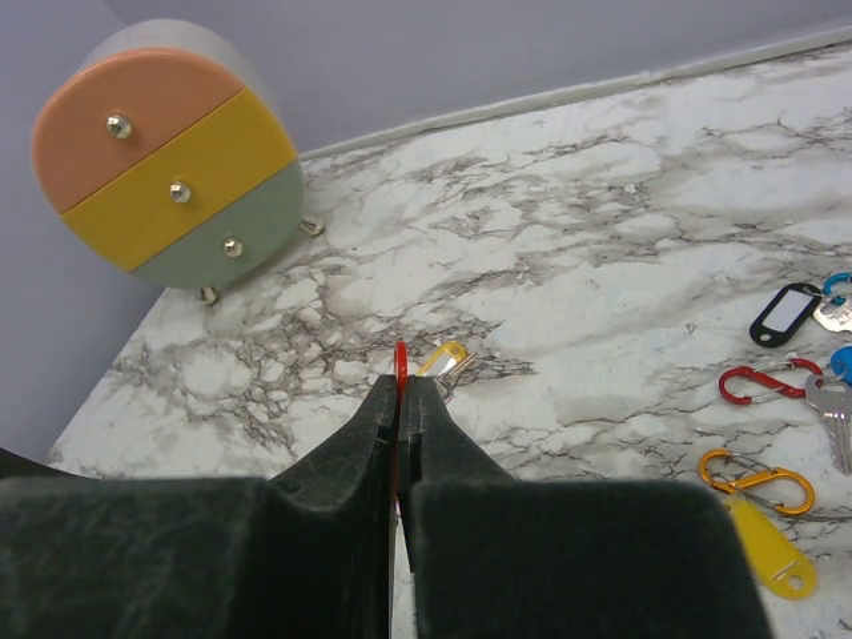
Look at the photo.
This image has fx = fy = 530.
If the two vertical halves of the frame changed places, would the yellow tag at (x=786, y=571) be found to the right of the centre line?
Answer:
no
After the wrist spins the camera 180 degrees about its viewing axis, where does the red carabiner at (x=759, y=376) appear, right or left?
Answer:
left
